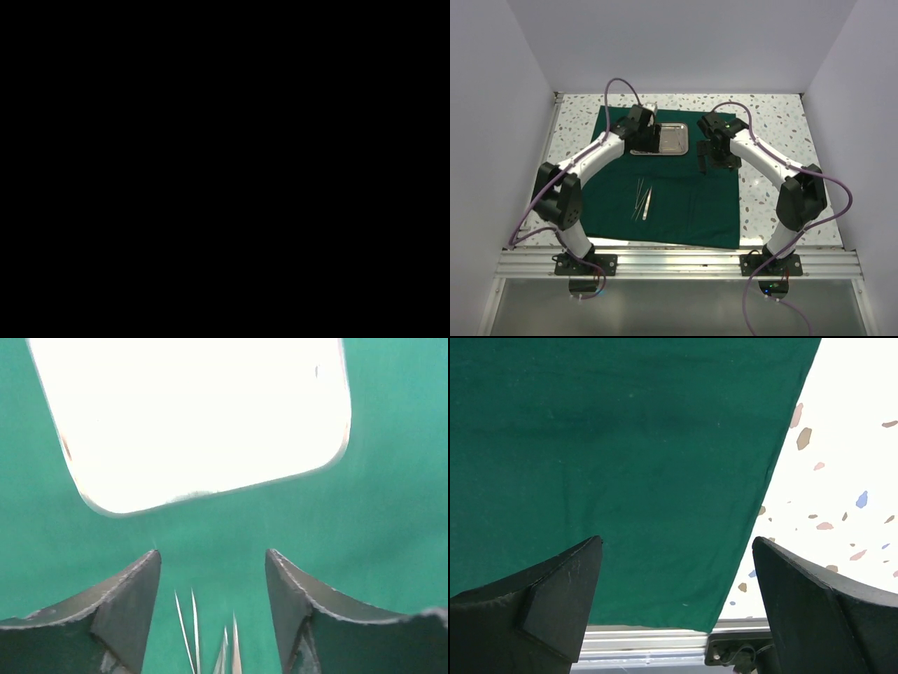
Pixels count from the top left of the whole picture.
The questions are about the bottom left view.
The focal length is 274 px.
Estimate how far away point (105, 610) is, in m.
0.076
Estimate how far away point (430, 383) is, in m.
0.257
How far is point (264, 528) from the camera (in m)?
0.261
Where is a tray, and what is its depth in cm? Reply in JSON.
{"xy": [196, 415], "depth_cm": 23.6}
